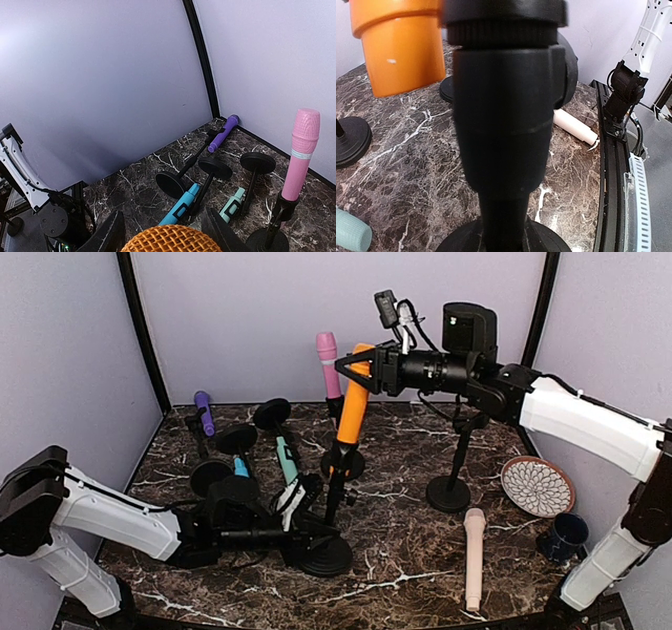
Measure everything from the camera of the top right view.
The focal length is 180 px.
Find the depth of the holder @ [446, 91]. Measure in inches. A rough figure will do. Looking through the camera, the holder @ [446, 91] is about 14 in away.
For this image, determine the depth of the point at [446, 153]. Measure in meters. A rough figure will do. The camera sees the point at [446, 153] at a depth of 0.27 m.
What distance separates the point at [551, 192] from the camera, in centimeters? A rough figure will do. In camera coordinates, the point at [551, 192] has a depth of 25 cm.
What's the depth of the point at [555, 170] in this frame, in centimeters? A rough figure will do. The distance from the camera to the point at [555, 170] is 28 cm.
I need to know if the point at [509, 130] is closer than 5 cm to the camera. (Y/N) Y.
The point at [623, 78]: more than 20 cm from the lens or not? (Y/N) Y.
